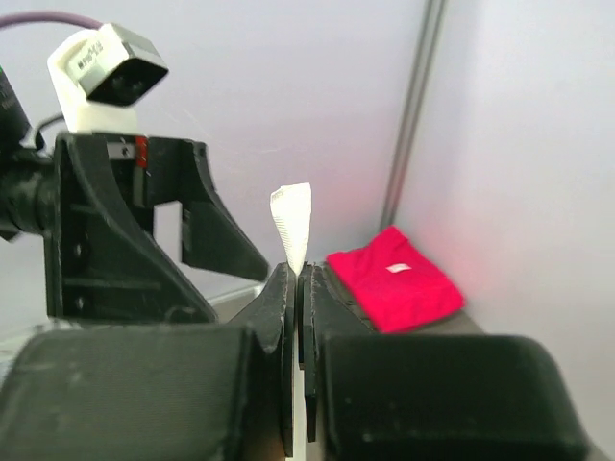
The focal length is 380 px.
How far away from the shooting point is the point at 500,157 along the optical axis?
0.649m

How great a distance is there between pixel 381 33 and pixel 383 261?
46.6 centimetres

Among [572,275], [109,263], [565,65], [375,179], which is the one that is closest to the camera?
[109,263]

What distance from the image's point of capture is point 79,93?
0.212 meters

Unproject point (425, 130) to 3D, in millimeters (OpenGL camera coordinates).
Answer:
(246, 212, -795)

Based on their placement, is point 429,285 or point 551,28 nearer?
point 551,28

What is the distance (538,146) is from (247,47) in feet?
1.582

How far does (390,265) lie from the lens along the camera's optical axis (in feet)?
2.798

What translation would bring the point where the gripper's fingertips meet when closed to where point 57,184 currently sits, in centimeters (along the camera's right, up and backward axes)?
(-12.0, 4.0, -3.2)

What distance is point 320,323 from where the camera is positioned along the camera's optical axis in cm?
8.9

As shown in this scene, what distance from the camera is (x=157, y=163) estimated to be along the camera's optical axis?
0.862 feet

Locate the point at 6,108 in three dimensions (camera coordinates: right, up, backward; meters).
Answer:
(-0.177, 0.072, -0.218)

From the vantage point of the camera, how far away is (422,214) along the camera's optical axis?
86.8 centimetres

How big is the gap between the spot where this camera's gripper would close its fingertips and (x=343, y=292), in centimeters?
65.9

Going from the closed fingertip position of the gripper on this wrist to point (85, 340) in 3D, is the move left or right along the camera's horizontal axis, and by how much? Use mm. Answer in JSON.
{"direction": "left", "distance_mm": 18}

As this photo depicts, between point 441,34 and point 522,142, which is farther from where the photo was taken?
point 441,34

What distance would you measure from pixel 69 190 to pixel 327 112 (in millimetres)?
594

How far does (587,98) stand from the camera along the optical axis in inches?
20.03

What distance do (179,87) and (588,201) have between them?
0.632 metres

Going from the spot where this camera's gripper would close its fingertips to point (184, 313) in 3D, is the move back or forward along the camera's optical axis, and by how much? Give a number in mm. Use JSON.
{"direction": "forward", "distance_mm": 52}

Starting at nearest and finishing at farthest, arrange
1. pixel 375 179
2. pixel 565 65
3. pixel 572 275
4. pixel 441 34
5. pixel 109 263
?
1. pixel 109 263
2. pixel 565 65
3. pixel 572 275
4. pixel 441 34
5. pixel 375 179

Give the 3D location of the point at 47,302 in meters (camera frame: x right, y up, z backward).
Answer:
(-0.138, -0.038, -0.196)

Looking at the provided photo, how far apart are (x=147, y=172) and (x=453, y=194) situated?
65.4 centimetres

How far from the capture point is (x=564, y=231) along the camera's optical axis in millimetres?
576

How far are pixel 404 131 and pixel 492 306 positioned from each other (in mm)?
406

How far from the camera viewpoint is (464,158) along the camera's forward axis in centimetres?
71.8

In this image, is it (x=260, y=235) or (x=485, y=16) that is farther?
(x=260, y=235)
